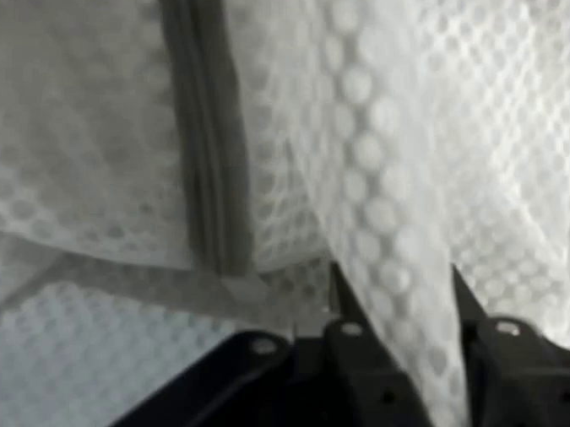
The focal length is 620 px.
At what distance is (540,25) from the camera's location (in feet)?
0.557

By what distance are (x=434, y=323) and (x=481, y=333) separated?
17 millimetres

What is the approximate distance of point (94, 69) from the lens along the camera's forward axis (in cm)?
14.5

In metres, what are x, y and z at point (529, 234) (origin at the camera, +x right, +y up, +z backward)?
(0.064, -0.006, -0.162)

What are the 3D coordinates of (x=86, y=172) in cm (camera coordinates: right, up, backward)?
(-4.8, 1.0, -15.2)

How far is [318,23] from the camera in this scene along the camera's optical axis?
0.387 feet

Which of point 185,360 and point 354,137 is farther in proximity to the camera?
point 185,360

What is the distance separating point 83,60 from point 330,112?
0.205ft

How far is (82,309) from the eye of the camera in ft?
0.566

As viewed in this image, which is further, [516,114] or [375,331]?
[516,114]

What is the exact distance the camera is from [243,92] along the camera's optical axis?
13.5 cm

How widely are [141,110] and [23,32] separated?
3.1 centimetres

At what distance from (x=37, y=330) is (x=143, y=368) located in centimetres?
3.1

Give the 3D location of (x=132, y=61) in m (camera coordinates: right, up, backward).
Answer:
(-0.034, 0.034, -0.142)

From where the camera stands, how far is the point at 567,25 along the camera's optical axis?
171 mm

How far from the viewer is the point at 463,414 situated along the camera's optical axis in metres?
0.115

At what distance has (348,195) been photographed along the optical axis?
4.73 inches

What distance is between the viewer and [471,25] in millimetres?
160

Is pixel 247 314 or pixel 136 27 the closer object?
pixel 136 27
